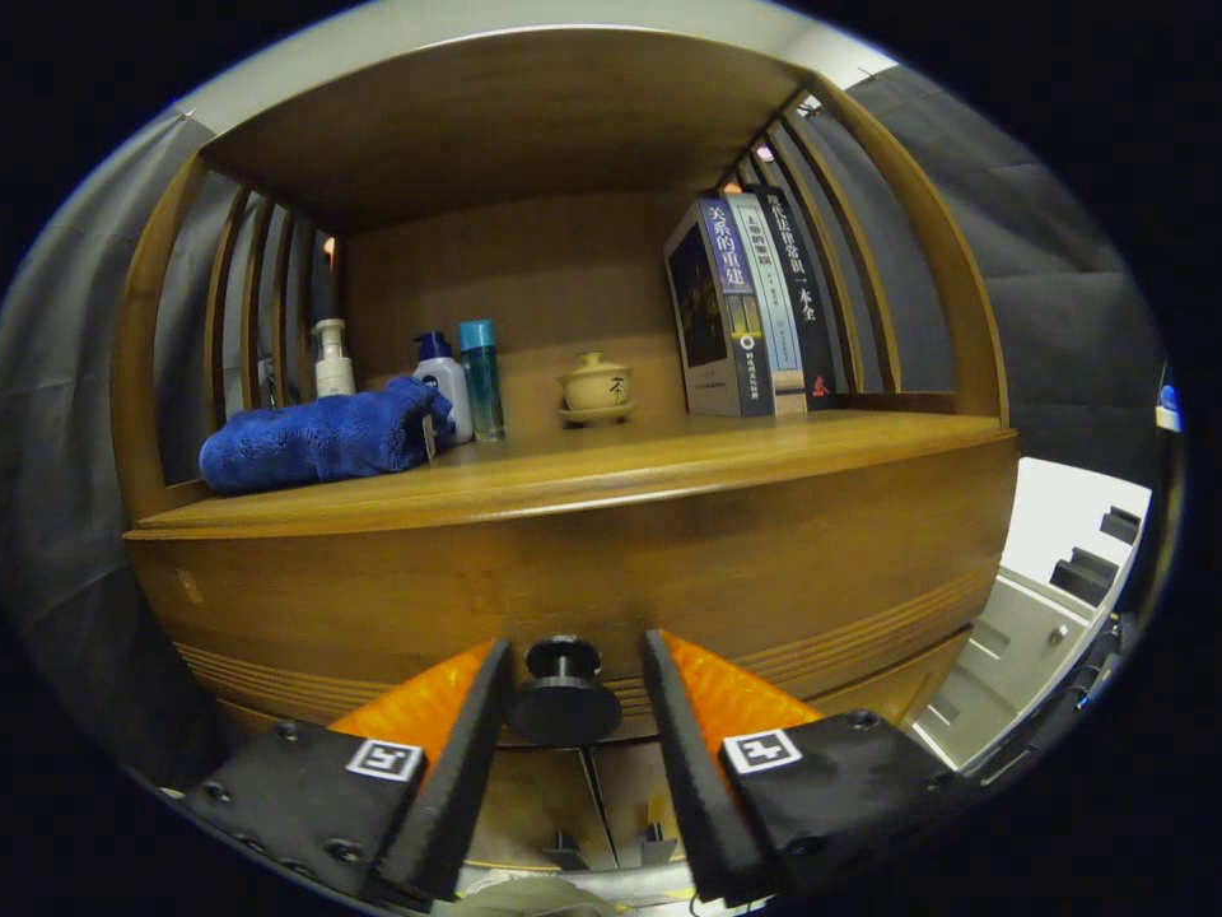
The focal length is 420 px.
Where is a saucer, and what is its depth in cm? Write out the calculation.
Location: (597, 414)
Endpoints: (563, 417), (632, 410)
Apparent size = sqrt((632 - 563)**2 + (417 - 410)**2) = 69 px
Actual size ~ 7.2 cm
Depth = focal length * actual size / apparent size = 420 * 7.2 / 69 = 43.8 cm
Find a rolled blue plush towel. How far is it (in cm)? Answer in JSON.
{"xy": [321, 440], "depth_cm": 22.1}
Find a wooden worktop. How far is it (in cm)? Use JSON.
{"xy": [639, 478], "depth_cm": 15.0}
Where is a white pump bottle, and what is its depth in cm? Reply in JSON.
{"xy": [332, 359], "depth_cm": 39.9}
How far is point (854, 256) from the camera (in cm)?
23.4
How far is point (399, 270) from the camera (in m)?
0.463
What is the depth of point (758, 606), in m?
0.152
